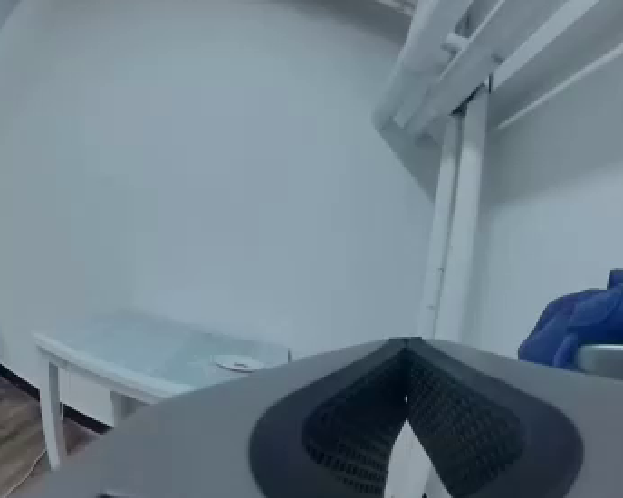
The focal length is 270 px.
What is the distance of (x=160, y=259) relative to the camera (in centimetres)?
135.1

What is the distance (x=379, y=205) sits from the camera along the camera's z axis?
1.39 meters

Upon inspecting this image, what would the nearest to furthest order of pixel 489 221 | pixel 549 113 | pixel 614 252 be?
pixel 614 252
pixel 549 113
pixel 489 221

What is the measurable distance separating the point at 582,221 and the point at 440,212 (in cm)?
57.0

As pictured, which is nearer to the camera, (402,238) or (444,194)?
(444,194)

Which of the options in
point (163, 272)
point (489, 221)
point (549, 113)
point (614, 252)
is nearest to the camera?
point (614, 252)

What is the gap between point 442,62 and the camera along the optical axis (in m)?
0.99

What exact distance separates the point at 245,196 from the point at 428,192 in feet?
3.19

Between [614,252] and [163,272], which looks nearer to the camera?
[614,252]

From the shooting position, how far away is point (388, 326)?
54.03 inches

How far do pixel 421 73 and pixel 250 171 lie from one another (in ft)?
3.04

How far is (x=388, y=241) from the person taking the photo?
1.39 m

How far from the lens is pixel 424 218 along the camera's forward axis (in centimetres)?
139.8

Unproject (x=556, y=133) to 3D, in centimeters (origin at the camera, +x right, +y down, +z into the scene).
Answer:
(82.5, -38.9, 62.8)

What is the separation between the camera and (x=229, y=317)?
4.436 feet

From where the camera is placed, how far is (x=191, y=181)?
1367 mm

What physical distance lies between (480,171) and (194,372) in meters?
1.21

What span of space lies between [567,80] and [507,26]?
0.34 m

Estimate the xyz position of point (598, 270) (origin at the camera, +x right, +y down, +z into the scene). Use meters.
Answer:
(0.737, 0.095, 0.470)

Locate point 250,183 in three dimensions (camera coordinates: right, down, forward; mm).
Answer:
(-307, -313, 1375)

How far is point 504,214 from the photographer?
35.46 inches

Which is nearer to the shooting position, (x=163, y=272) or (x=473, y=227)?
(x=473, y=227)

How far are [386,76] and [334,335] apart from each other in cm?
151.1
